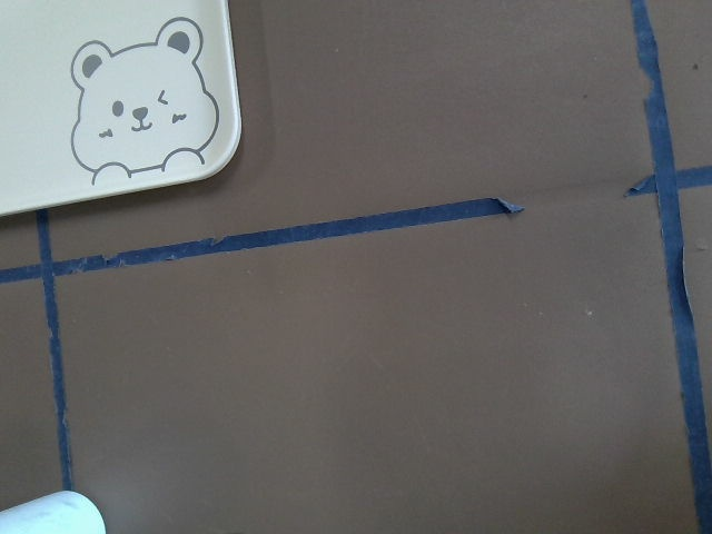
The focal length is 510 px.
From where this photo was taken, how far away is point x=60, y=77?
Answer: Approx. 358 mm.
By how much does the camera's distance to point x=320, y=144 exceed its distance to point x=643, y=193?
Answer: Approx. 43 mm.
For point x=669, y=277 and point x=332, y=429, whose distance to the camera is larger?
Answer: Point x=332, y=429.
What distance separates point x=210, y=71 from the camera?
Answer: Approx. 329 mm.
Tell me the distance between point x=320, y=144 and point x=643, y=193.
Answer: Approx. 182 mm.
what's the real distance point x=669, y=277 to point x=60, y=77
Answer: Approx. 405 mm.
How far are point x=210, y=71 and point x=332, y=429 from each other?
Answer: Approx. 238 mm.
